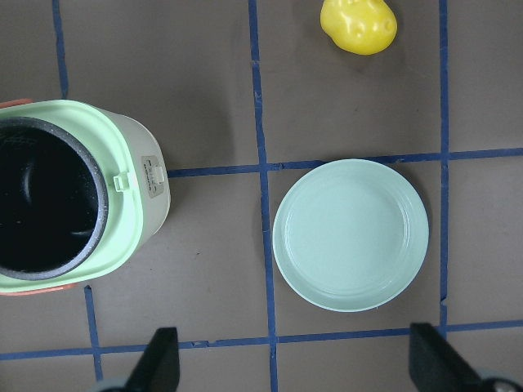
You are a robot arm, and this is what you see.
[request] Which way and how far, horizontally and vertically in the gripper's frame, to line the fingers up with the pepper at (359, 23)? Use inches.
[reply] right by 3.8 inches, up by 9.0 inches
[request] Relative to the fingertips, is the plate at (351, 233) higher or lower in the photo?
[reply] higher
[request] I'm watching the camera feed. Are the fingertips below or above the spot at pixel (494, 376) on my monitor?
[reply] above
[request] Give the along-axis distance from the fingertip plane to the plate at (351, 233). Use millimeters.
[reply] approximately 341 millimeters
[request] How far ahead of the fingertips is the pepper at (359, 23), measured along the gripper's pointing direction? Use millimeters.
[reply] approximately 292 millimeters
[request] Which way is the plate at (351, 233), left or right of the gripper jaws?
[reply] right
